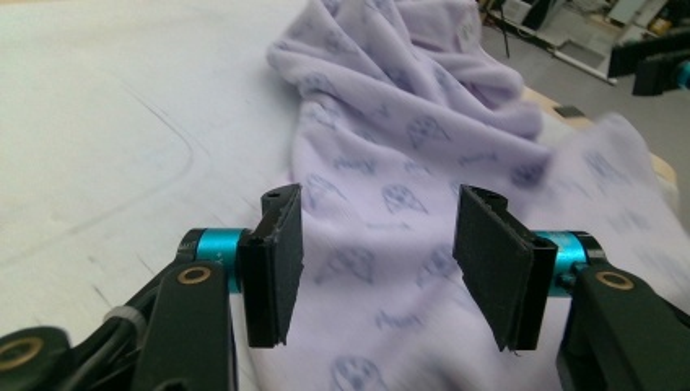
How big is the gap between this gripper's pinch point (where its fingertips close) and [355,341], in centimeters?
7.2

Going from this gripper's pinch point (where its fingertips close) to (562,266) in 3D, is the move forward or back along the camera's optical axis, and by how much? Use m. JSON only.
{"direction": "back", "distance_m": 0.040}

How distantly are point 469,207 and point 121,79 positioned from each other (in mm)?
253

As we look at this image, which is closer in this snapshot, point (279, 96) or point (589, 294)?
point (589, 294)

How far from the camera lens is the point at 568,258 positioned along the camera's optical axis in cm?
7.4

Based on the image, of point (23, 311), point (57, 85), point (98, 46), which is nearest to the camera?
point (23, 311)

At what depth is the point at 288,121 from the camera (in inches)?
10.11

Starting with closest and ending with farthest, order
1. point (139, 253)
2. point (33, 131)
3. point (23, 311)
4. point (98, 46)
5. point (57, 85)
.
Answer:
point (23, 311), point (139, 253), point (33, 131), point (57, 85), point (98, 46)

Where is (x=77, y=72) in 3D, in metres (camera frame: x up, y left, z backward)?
(0.083, 0.180, -0.235)

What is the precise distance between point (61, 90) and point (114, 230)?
12.2cm

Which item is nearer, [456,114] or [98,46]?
[456,114]

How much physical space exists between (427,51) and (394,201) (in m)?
0.150

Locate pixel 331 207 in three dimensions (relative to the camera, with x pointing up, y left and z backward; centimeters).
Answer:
(-0.7, 0.8, -19.8)

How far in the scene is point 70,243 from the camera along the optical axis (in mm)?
154

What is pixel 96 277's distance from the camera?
147 mm

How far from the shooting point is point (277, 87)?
28.5cm

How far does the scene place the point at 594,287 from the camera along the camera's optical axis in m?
0.063

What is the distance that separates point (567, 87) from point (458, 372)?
2760 mm

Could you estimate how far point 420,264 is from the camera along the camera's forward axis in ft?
0.614

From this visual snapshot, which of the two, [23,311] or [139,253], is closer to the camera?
[23,311]

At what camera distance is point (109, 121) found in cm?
21.2

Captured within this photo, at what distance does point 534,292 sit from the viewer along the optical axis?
0.069 m

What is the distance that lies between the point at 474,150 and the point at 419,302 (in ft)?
0.394

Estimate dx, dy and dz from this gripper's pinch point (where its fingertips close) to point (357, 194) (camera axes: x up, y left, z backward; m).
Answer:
(0.008, 0.002, -0.100)

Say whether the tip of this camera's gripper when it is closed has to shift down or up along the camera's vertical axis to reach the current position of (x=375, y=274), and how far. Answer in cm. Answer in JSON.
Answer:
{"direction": "down", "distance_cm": 3.2}

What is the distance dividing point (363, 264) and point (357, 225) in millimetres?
22

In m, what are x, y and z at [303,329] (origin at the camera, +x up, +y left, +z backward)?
(-0.059, 0.018, -0.154)
